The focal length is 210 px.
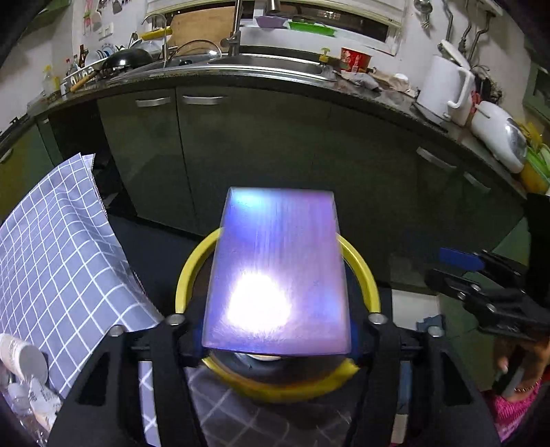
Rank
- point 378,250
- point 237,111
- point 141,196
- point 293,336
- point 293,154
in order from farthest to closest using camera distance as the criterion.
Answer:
point 141,196 → point 378,250 → point 293,154 → point 237,111 → point 293,336

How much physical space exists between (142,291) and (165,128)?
533mm

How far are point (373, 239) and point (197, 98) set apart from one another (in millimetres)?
706

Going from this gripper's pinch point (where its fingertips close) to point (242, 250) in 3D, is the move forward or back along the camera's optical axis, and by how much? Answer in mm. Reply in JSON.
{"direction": "back", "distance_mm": 41}

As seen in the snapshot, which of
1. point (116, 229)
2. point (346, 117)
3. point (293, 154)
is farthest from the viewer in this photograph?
point (116, 229)

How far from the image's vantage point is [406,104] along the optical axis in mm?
431

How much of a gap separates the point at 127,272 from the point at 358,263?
0.28 m

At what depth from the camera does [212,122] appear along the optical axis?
49.7cm

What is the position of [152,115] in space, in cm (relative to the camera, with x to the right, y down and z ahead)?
(-36.2, -34.0, 50.1)

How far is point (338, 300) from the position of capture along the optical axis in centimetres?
7.6

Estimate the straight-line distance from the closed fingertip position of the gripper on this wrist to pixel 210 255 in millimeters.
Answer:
145

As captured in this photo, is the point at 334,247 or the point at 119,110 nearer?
the point at 334,247

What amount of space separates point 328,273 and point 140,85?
2.236 feet

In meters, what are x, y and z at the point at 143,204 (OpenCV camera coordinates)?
(-0.611, -0.111, 0.875)

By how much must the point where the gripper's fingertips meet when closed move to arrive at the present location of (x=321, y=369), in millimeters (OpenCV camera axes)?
(53, 114, 52)

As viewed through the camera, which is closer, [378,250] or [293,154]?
[293,154]

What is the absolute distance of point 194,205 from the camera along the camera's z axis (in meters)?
0.78

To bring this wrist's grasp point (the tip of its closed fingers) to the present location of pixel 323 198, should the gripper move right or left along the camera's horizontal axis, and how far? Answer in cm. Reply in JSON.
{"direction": "right", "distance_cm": 2.6}

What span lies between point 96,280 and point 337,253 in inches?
8.57

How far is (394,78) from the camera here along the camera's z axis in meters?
0.59

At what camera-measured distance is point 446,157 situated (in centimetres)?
38.5

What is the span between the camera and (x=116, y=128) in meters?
0.55

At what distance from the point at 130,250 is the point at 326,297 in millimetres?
1126

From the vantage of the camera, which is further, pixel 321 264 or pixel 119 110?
pixel 119 110

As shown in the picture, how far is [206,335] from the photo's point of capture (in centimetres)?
6.9

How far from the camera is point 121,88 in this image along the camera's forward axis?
426mm

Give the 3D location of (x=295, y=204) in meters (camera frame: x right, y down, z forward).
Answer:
(0.011, -0.011, 0.102)
